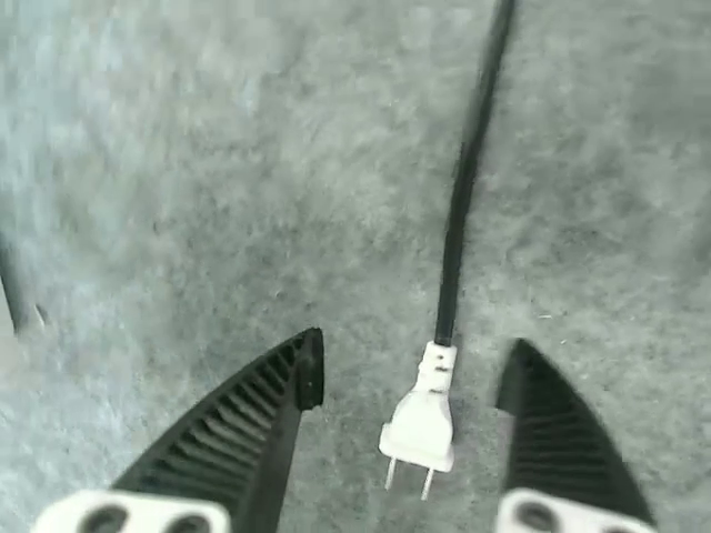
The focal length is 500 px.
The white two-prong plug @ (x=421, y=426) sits 6.2 inches from the camera.
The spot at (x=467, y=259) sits 6.1 inches from the camera.
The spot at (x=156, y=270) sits 7.2 inches from the camera.
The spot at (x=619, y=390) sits 5.9 inches from the camera.
